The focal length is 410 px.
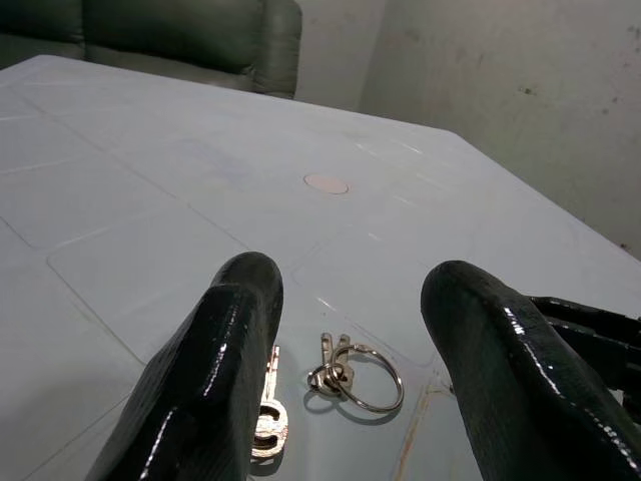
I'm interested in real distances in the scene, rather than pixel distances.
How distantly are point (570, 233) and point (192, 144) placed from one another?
469 mm

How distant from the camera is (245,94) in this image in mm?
744

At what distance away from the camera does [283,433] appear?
0.170m

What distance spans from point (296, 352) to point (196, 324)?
15.9cm

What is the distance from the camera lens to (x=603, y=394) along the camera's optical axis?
6.0cm

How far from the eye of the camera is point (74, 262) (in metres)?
0.239

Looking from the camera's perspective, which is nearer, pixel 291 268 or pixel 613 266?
pixel 291 268

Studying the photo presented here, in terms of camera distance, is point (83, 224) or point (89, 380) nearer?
point (89, 380)

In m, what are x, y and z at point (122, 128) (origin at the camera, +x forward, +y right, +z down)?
(0.449, -0.228, -0.122)

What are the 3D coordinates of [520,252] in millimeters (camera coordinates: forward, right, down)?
(418, 198, 14)

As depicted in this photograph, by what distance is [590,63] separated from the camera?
84.9cm

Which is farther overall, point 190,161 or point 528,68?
point 528,68

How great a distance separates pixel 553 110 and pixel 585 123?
7.6 cm

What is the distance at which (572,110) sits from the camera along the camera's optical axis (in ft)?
2.848

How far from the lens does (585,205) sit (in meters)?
0.842

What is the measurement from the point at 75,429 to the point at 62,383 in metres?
0.025

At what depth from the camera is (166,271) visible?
25.2 centimetres
